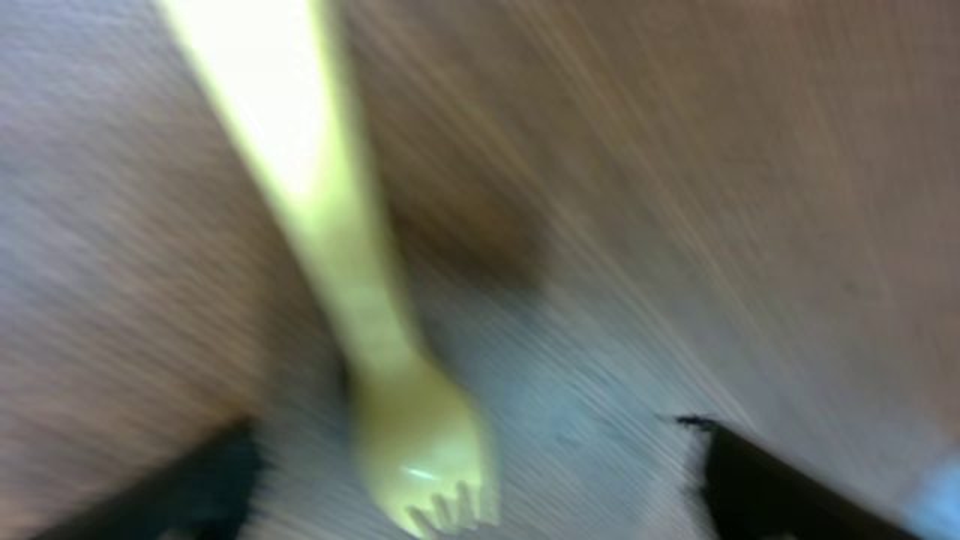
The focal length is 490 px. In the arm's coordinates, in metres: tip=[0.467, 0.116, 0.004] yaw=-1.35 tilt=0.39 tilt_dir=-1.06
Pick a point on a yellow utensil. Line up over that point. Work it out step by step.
Yellow utensil: at (258, 44)
Going straight down, the gripper lands at: (452, 402)
Error right in the picture: about -0.030 m
Error up in the picture: about 0.071 m
Picture right, in the arm's axes = (cos(yaw), sin(yaw)) = (cos(-1.35), sin(-1.35)) = (0.219, -0.976)
Picture up, in the arm's axes = (-sin(yaw), cos(yaw)) = (0.976, 0.219)
Move = error right * picture right + error up * picture up = -0.030 * (0.219, -0.976) + 0.071 * (0.976, 0.219) = (0.063, 0.045) m
Target = tip + move = (0.467, 0.116) + (0.063, 0.045) = (0.530, 0.161) m
Length of the move = sqrt(0.063^2 + 0.045^2) = 0.077 m
Already lined up (within 0.02 m)? 0.077 >= 0.02, so no
